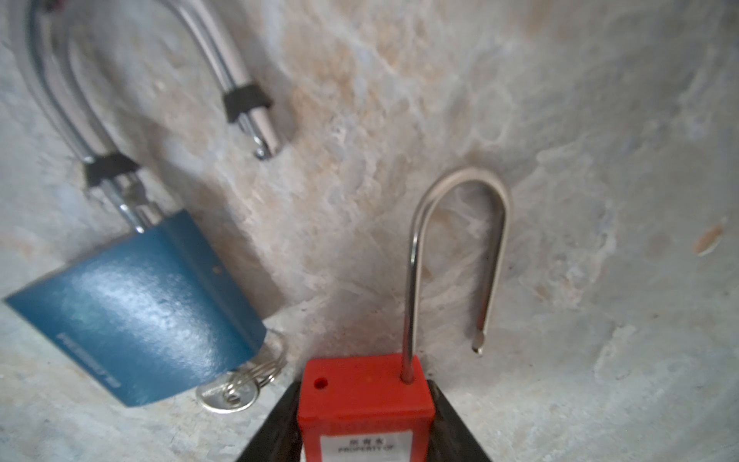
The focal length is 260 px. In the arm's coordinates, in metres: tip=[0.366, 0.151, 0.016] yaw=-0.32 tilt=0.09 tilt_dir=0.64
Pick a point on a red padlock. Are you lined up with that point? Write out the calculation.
Red padlock: at (365, 408)
Spot straight below the gripper: (353, 398)
Offset right in the picture ≈ 0.002 m
Offset up in the picture ≈ 0.015 m (measured in the arm's xy plane; from this camera angle, the point appears below the landing spot)
Picture right, in the arm's axes = (cos(yaw), sin(yaw)) = (cos(-0.32), sin(-0.32)) = (0.949, -0.315)
Picture up, in the arm's axes = (-sin(yaw), cos(yaw)) = (0.315, 0.949)
Move = offset right · picture right + offset up · picture up = 0.002 · (0.949, -0.315) + 0.015 · (0.315, 0.949) = (0.007, 0.014) m
Target = tip + move = (0.366, 0.151) + (0.007, 0.014) = (0.373, 0.165) m
Length of the move = √(0.007² + 0.014²) = 0.016 m
Lined up (within 0.02 m)? 0.016 < 0.02, so yes
